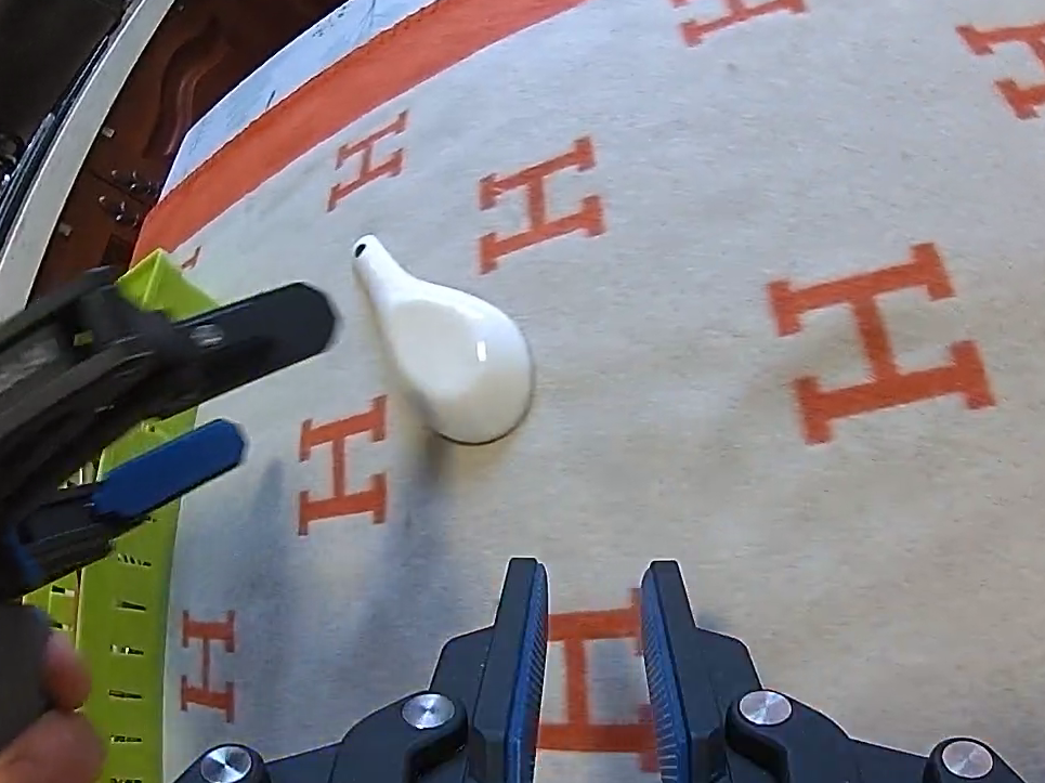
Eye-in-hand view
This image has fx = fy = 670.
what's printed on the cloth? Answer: it has a repeating pattern of orange-red h shapes.
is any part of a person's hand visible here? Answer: yes, some fingers show at the lower left edge.
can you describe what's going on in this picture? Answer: a white, spoon-shaped object with a hole in its handle is lying on a pale cloth with orange-red markings. dark gripper jaws reach in from the bottom, and another black and blue gripping tool comes in from the left. a lime green basket sits along the left side.
Teleop here, how wide is the spoon located at x=451, y=351 so I can set the jaws (centimetres)? Answer: 3.5 centimeters
